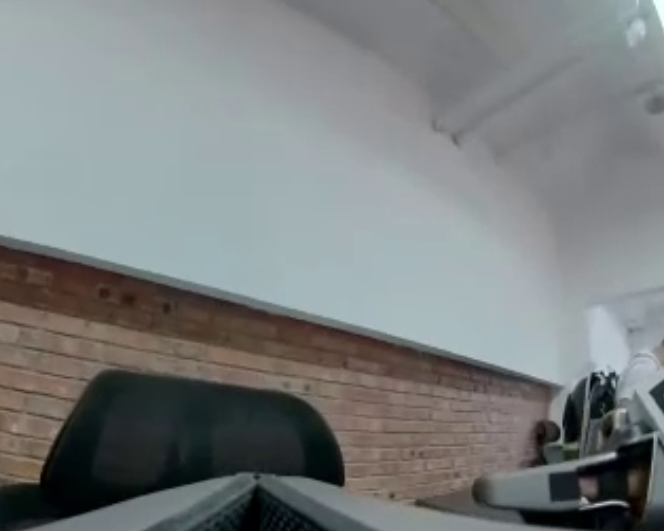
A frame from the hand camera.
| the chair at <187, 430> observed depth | 286mm |
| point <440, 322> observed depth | 1383mm |
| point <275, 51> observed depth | 1275mm |
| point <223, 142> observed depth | 966mm |
